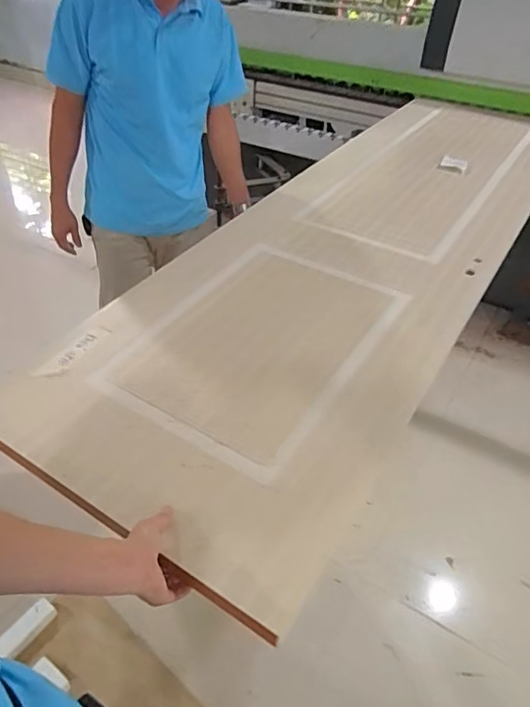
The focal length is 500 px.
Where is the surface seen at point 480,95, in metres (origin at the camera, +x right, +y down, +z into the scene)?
(0.826, -0.991, 2.077)

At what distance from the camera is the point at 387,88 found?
2.257 m

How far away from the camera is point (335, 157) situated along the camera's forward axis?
65.79 inches

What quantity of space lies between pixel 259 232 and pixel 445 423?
1122 mm

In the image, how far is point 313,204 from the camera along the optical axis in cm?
142.4

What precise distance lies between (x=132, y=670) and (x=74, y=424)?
887 mm

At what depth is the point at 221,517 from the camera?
0.683 m

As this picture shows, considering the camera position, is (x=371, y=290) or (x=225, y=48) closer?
(x=371, y=290)

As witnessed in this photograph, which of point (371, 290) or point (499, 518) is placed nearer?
point (371, 290)

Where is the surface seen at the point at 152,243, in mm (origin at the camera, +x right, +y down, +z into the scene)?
(-346, -330, 1524)

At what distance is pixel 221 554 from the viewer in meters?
0.635

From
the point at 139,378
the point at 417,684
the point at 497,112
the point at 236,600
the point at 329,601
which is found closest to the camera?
the point at 236,600

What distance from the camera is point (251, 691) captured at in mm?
1272

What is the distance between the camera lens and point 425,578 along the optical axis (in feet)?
4.962

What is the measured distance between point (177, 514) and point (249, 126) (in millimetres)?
1841

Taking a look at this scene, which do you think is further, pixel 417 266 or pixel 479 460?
pixel 479 460

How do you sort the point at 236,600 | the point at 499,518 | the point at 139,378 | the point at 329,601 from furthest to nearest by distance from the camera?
the point at 499,518 → the point at 329,601 → the point at 139,378 → the point at 236,600

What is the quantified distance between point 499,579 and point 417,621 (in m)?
0.287

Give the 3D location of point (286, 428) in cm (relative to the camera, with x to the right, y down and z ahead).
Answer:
(3.2, 12.3, 81.2)

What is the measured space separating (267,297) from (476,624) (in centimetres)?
110.9

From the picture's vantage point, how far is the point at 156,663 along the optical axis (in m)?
1.310

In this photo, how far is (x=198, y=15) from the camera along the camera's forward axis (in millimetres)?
1343

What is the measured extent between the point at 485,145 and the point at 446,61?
0.522 m
